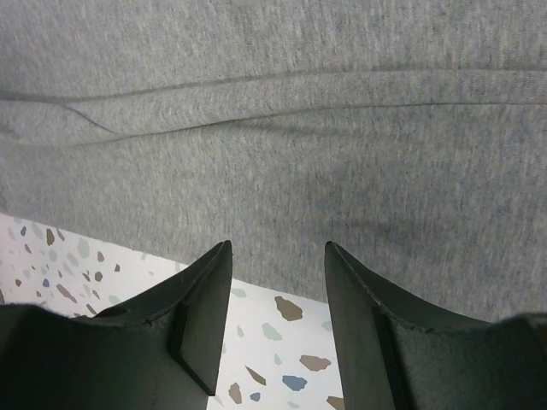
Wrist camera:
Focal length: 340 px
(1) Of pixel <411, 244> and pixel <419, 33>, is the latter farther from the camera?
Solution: no
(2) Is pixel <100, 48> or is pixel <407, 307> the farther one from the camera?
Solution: pixel <100, 48>
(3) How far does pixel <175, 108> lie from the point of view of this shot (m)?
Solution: 0.196 m
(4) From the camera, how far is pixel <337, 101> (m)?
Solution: 0.153 m
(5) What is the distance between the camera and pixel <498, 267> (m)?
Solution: 0.142 m
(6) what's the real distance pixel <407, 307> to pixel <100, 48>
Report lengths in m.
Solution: 0.231 m
